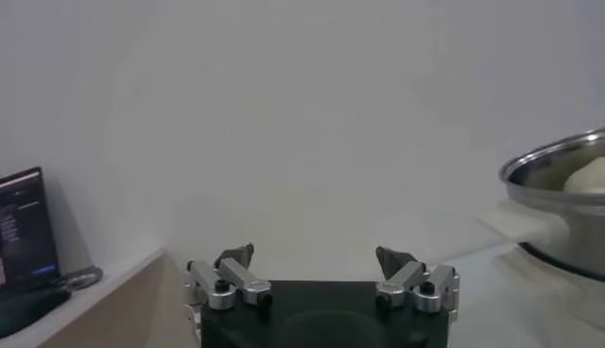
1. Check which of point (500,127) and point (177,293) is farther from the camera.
point (177,293)
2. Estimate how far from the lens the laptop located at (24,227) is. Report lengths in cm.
64.9 centimeters
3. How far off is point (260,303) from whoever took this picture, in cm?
15.6 centimeters
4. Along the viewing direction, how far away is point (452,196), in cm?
61.9 centimeters
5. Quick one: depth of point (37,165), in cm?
67.4 centimeters
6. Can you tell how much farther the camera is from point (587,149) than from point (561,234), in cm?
12.9 centimeters
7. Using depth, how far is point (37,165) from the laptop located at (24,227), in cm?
13.5 centimeters
